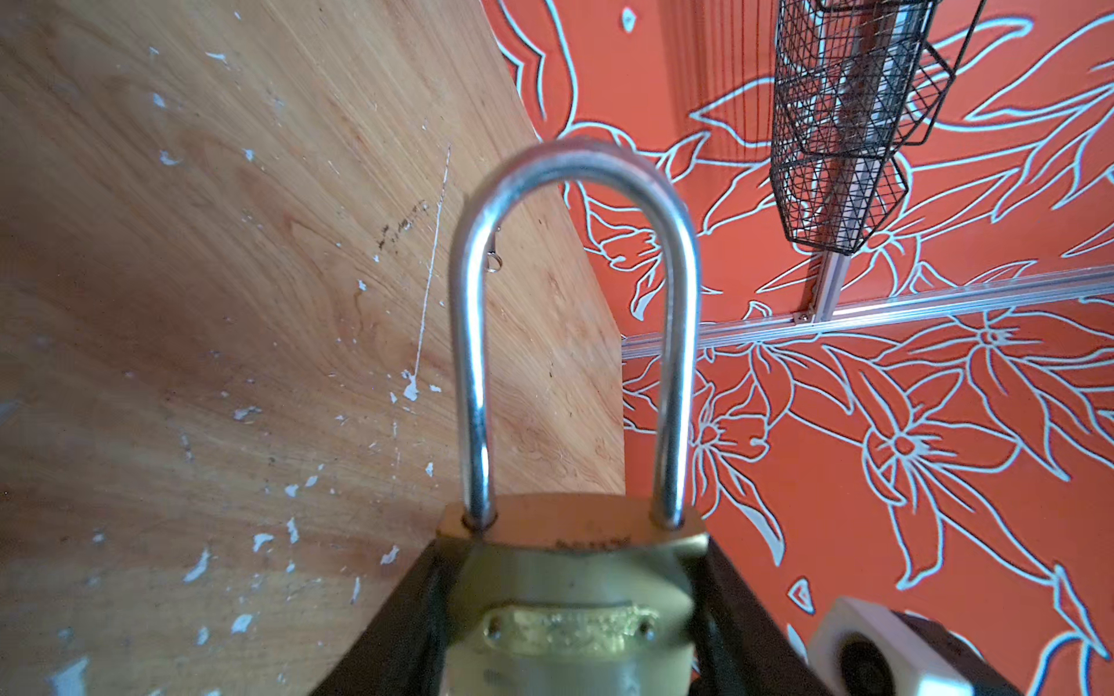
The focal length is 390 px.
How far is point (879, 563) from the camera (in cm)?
57.7
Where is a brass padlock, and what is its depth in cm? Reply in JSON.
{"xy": [570, 605], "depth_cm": 7.1}
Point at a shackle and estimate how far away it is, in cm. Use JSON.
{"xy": [559, 160], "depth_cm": 6.4}
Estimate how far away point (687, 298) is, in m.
0.070
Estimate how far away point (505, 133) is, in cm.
39.3
